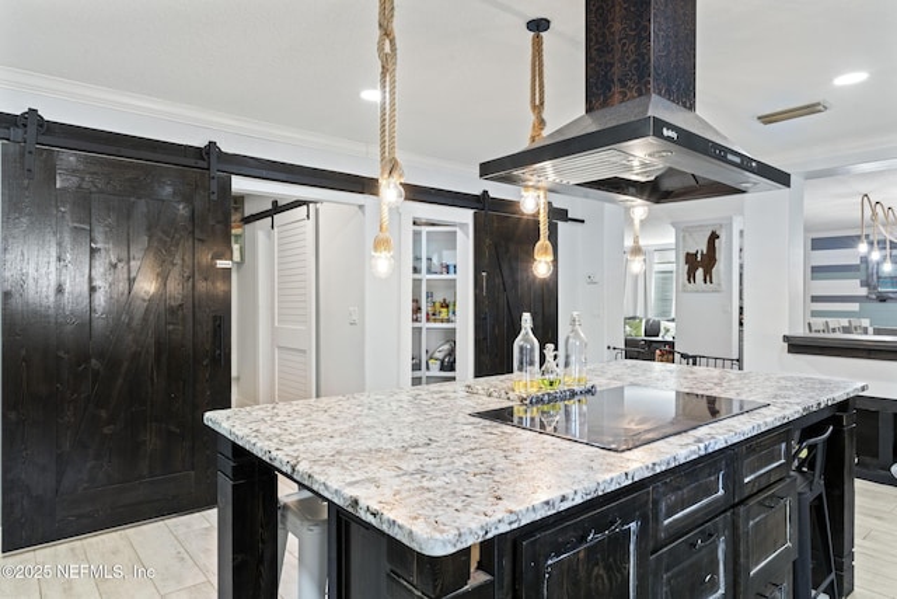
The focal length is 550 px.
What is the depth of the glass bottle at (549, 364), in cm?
209.5
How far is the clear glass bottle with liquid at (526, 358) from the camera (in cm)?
205.1
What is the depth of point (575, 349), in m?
2.207
